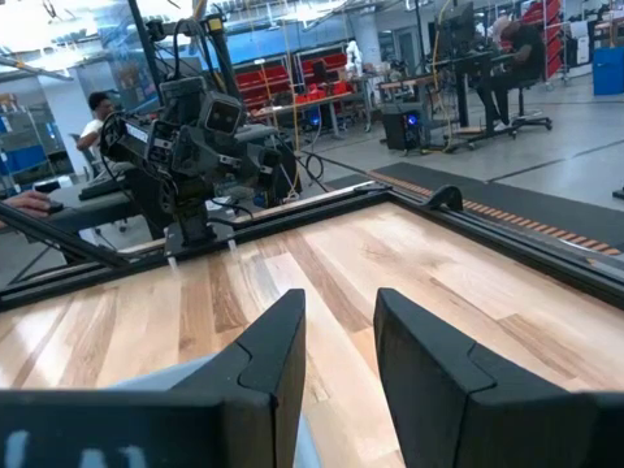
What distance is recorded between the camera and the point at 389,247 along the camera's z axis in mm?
605

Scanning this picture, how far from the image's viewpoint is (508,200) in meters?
3.356

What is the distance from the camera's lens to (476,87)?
4914 mm

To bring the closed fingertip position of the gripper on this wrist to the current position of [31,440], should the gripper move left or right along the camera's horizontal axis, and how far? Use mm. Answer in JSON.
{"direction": "left", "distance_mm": 30}

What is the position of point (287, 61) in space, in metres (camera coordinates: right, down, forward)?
(-0.274, -1.938, 4.718)

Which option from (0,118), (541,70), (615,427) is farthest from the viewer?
(541,70)

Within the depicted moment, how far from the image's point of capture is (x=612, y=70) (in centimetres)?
522.8

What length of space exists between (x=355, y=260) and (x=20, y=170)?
4683mm

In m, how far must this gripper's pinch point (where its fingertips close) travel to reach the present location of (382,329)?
0.017

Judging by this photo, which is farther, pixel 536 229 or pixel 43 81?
pixel 43 81

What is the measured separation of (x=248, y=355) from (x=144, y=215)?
3.684 ft

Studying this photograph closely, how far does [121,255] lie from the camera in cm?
73.3

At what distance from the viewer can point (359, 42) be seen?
16.192 feet

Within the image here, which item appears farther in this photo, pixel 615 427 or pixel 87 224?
pixel 87 224

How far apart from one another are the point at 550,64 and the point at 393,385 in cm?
625.0

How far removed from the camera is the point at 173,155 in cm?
55.9

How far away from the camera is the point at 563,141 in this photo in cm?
448.1

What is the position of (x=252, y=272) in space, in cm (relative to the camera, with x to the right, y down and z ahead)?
(-8.8, 5.7, 61.7)

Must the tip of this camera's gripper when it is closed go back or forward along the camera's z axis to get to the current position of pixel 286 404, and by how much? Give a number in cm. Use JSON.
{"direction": "back", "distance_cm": 3.8}

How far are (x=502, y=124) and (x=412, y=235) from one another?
525.4cm

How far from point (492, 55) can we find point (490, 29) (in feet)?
0.936

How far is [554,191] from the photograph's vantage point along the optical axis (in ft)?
10.987

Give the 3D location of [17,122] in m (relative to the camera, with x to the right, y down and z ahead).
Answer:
(-2.949, -1.113, 4.077)

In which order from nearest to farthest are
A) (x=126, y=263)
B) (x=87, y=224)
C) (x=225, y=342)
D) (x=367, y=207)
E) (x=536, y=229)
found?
(x=225, y=342) < (x=126, y=263) < (x=367, y=207) < (x=87, y=224) < (x=536, y=229)

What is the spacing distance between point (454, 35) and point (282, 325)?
5442 mm

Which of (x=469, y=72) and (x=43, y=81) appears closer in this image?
(x=43, y=81)

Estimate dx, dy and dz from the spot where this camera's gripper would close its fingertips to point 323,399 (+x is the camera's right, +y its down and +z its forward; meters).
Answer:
(0.002, 0.118, 0.237)
